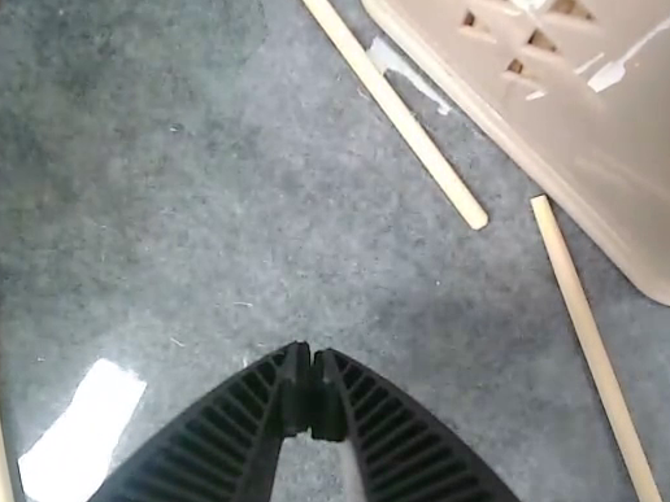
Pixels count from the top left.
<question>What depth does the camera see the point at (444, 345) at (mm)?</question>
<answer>169 mm</answer>
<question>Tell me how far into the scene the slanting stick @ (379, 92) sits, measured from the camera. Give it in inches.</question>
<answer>6.8 in</answer>
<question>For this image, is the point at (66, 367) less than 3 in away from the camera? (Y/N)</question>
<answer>N</answer>
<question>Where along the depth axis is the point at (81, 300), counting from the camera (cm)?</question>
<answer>17.2 cm</answer>
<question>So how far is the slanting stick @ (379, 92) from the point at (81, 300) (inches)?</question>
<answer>4.1 in</answer>
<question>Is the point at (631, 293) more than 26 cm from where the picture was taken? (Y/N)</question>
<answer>N</answer>
